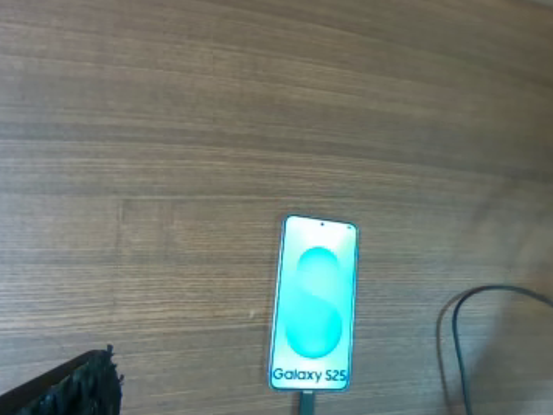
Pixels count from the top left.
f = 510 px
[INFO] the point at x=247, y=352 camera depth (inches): 16.6
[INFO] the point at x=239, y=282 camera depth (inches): 17.0
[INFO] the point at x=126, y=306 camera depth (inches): 16.0
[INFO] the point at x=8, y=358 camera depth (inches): 15.0
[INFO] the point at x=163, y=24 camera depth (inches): 18.2
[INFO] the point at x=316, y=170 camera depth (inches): 18.5
